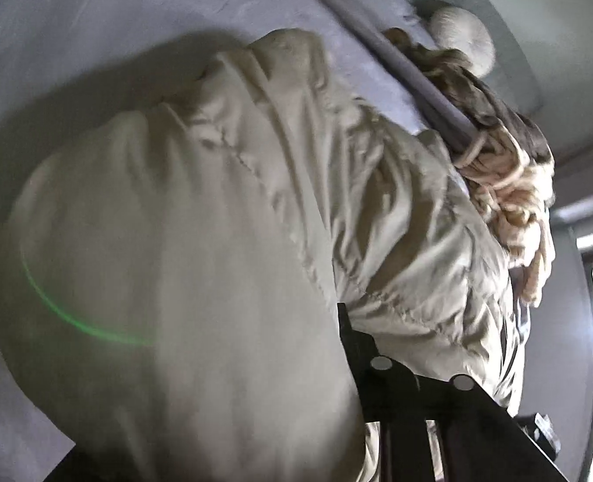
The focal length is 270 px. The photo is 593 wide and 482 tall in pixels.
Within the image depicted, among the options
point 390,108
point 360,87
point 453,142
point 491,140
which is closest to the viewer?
point 360,87

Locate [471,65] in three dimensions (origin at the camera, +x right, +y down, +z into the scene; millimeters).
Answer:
(383, -390, 411)

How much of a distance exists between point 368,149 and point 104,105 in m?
0.165

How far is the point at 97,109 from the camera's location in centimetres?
10.3

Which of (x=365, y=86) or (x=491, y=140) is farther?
(x=491, y=140)

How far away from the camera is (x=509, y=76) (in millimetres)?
924

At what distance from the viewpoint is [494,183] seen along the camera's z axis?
1.404 ft

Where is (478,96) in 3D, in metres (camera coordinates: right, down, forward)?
(0.328, -0.264, 0.359)

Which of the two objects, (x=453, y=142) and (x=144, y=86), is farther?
(x=453, y=142)

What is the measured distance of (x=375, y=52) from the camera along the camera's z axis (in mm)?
395

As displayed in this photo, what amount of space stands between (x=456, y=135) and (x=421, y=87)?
0.133 meters

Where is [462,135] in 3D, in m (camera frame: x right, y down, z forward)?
(0.334, -0.214, 0.443)

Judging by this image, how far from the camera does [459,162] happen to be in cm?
45.5

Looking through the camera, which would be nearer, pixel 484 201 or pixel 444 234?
pixel 444 234

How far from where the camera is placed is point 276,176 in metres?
0.109

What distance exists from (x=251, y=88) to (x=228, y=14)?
0.148 meters

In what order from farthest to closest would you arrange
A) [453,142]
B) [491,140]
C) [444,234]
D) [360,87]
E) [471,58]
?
[471,58]
[453,142]
[491,140]
[360,87]
[444,234]

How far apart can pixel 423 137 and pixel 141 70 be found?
0.275 metres

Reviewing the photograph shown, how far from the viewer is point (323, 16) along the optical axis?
1.032 ft

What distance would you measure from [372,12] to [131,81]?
0.681 m

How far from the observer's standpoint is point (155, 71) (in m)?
0.122

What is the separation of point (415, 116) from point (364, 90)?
179 millimetres

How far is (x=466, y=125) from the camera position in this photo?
1.342 ft
